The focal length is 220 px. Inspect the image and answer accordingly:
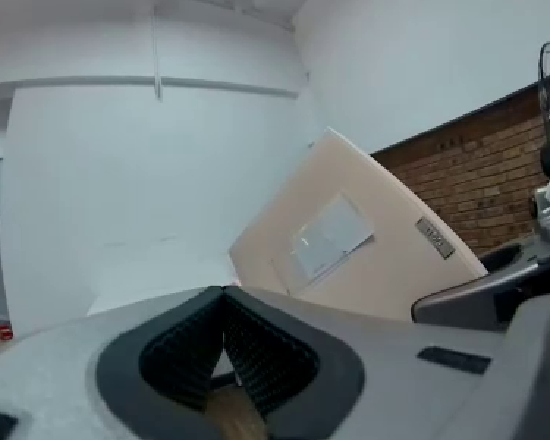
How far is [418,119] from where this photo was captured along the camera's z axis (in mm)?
1353

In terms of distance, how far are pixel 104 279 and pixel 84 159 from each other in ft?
2.436

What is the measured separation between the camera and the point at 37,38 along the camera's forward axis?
0.664 metres

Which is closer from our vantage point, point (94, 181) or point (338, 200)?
point (338, 200)

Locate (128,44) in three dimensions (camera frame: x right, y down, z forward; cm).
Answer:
(-103.1, -128.6, 106.4)

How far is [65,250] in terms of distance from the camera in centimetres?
90.6

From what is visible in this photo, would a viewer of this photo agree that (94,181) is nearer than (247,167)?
Yes

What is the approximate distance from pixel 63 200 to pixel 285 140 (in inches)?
65.61

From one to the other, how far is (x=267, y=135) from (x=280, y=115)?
272 millimetres

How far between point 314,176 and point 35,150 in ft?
5.207

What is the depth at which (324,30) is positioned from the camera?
1687mm

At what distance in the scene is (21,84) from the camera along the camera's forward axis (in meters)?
0.672

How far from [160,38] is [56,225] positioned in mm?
1573

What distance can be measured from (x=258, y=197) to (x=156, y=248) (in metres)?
0.785

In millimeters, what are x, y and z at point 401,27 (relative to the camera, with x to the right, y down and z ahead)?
(1035, -1342, 1227)

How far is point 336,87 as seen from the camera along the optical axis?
175.5 centimetres

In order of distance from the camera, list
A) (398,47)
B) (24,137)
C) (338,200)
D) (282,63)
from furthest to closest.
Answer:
(282,63), (398,47), (24,137), (338,200)

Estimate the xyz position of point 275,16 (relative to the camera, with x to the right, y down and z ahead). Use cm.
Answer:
(12.4, -217.7, 182.8)

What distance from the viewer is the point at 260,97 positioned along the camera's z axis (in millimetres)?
1689

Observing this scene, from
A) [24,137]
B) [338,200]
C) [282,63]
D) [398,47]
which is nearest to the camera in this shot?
[338,200]

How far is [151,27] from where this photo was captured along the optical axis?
1158mm

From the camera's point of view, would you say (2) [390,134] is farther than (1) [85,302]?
Yes

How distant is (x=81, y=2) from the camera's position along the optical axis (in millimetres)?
807
